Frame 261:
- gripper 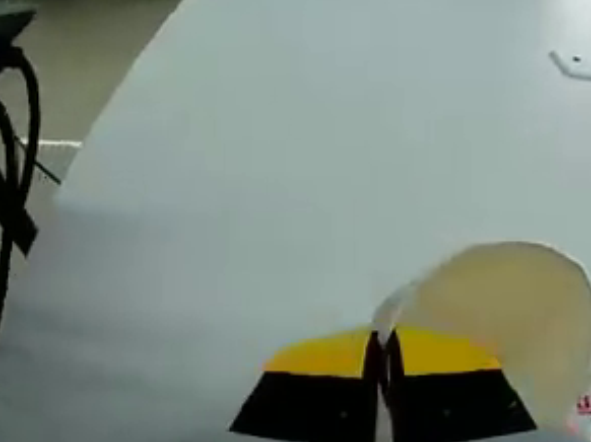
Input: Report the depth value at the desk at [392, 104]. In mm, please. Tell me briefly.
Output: Depth: 331 millimeters.
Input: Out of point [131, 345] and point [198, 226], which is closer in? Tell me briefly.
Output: That would be point [131, 345].
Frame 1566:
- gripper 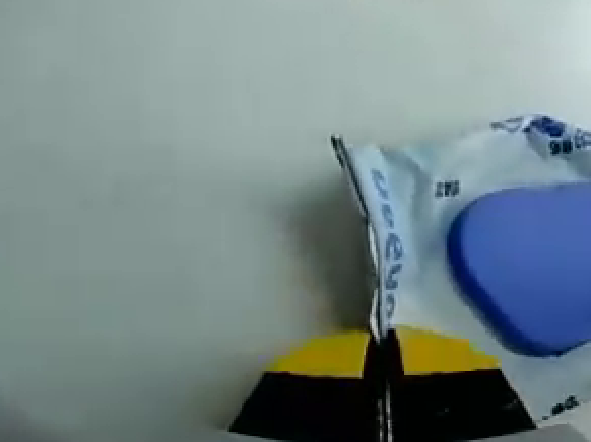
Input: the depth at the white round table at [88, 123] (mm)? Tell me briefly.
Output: Around 137 millimeters.
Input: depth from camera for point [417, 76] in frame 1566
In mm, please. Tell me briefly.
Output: Depth: 179 millimeters.
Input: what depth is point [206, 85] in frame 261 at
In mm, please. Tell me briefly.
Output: It's about 355 millimeters away.
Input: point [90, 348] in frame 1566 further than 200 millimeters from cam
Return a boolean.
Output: False
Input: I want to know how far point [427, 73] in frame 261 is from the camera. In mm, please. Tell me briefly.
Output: Looks like 360 millimeters.
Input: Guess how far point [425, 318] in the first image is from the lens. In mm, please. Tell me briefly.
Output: Looks like 110 millimeters.
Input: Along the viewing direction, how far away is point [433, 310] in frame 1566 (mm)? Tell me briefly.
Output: I'd say 142 millimeters.
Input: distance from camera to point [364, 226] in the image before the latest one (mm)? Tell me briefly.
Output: Around 255 millimeters.
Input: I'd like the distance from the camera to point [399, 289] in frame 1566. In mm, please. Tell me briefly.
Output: Roughly 142 millimeters from the viewpoint.
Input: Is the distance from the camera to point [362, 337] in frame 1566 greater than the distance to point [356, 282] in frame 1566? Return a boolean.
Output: False
